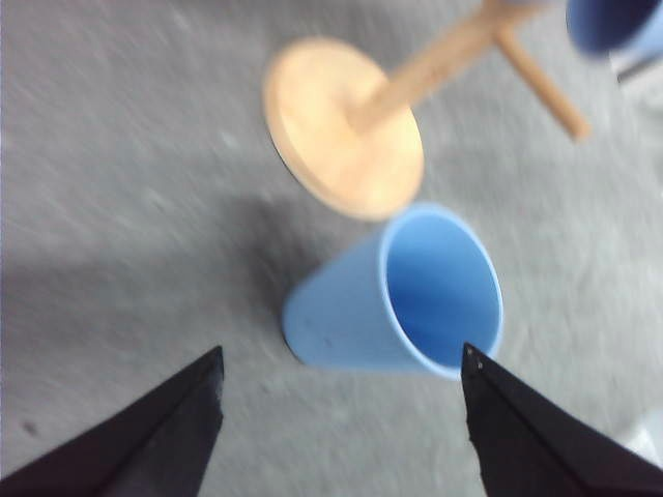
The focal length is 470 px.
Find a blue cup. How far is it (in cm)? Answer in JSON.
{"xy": [387, 308], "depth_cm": 20.0}
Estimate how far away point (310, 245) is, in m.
0.323
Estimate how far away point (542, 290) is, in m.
0.485
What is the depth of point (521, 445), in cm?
9.1
